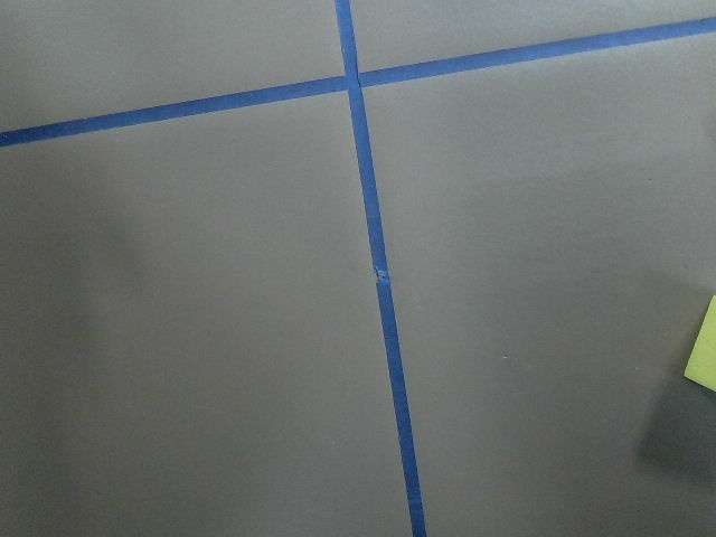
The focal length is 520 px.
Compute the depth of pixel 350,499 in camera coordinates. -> 37.7cm.
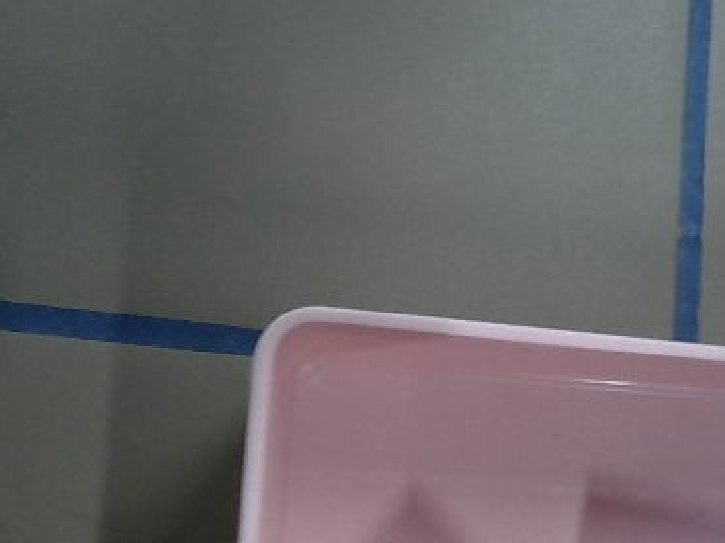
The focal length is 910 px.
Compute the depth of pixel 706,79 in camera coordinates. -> 35.3cm.
